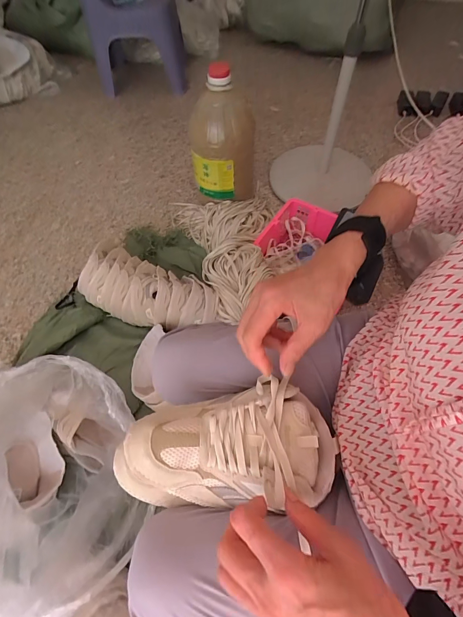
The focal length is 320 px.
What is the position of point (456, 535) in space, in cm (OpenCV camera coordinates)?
(18.2, 18.4, 25.7)

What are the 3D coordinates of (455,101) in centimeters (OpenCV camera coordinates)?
(120.8, -111.7, 171.2)

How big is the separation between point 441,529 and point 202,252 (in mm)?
918

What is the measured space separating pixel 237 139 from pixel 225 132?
118 mm

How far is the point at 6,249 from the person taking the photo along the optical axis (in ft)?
3.404

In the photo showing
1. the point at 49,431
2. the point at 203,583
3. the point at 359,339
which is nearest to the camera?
the point at 203,583

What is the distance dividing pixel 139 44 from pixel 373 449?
177.6cm

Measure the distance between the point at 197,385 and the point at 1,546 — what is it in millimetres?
389

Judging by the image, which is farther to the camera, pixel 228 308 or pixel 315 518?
pixel 228 308

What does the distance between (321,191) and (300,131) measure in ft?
2.108

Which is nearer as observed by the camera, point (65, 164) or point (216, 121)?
point (216, 121)

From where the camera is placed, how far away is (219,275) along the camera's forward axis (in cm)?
84.5

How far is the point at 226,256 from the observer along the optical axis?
85.3 cm

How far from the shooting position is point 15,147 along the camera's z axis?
1.231 m

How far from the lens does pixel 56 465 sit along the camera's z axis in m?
0.642

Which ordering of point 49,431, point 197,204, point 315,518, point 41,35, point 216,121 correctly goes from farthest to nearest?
1. point 41,35
2. point 197,204
3. point 216,121
4. point 49,431
5. point 315,518

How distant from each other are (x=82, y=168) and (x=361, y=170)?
3.735 feet

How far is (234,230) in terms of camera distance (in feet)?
3.449

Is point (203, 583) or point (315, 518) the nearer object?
point (315, 518)

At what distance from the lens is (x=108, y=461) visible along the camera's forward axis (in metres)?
0.663

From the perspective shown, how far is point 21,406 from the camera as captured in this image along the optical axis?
57.5 cm

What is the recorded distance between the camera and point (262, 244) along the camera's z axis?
101.4 centimetres

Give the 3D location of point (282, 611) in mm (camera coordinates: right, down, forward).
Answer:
(33, 198, 207)
